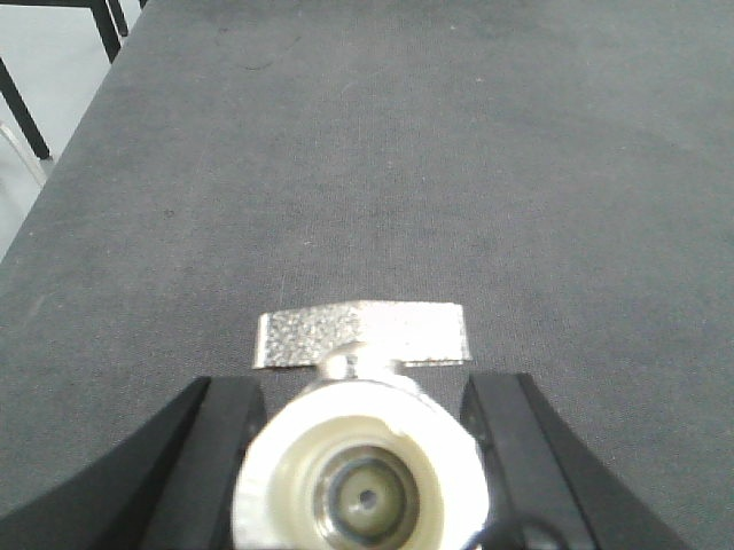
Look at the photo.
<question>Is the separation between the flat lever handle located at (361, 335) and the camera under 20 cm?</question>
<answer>Yes.</answer>
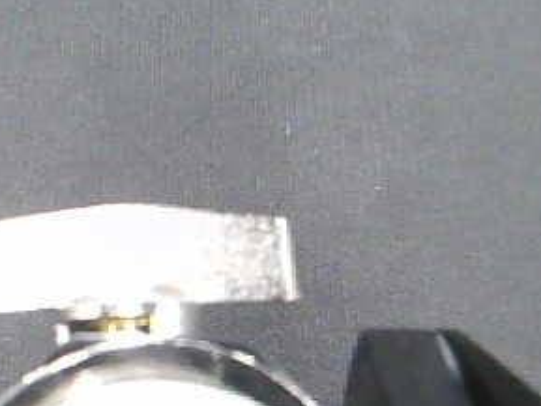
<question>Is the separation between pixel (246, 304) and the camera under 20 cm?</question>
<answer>No.</answer>
